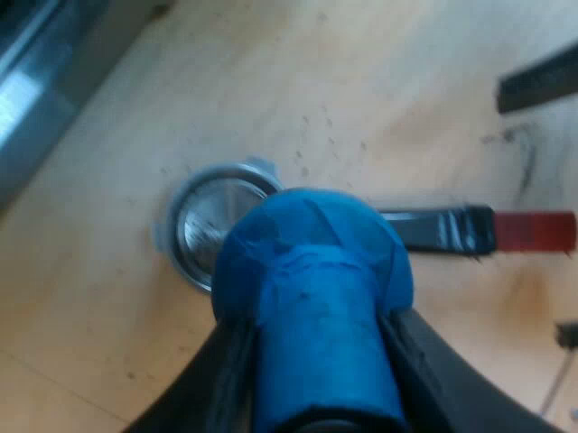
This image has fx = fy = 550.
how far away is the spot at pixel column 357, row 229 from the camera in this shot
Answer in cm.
I'd estimate 12 centimeters.
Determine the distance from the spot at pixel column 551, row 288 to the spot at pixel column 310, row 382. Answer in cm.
Approximately 26 centimeters.
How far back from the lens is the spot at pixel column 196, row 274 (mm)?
Depth: 244 millimeters.
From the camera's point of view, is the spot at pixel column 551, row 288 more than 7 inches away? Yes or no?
Yes.
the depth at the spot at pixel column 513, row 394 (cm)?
The camera is 29 centimeters from the spot at pixel column 513, row 394.
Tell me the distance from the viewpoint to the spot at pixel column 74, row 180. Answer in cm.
The spot at pixel column 74, row 180 sits about 26 centimeters away.
